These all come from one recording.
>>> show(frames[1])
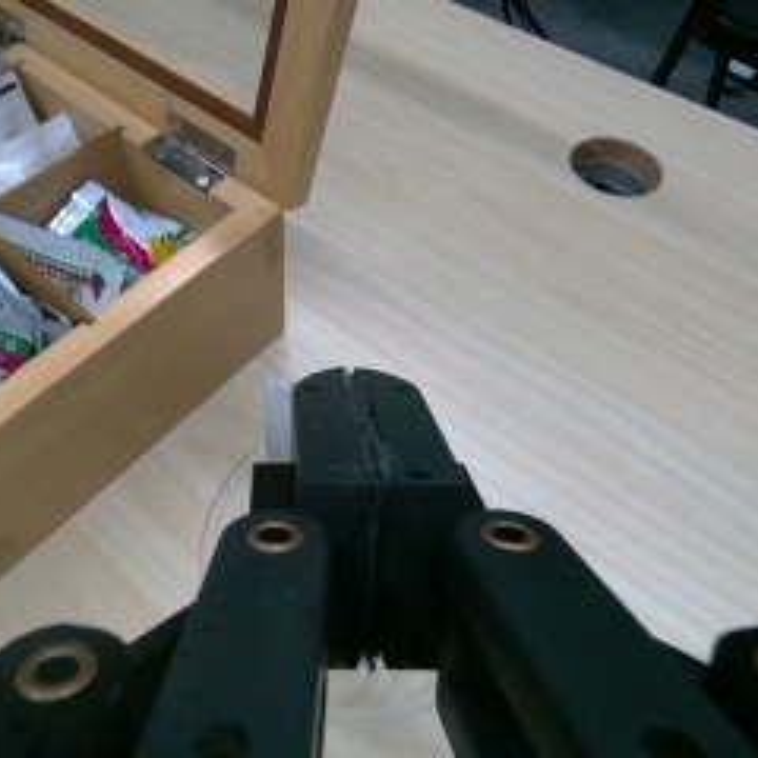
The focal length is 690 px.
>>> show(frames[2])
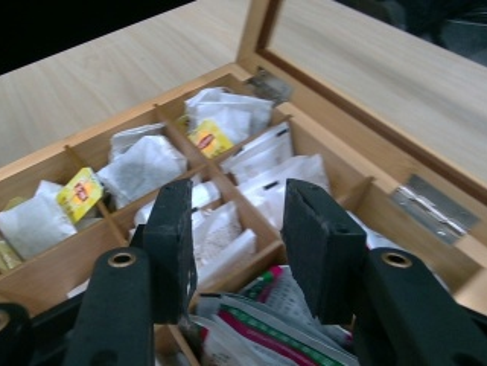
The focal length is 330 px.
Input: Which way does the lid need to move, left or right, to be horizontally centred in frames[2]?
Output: left
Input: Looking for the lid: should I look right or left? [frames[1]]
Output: left
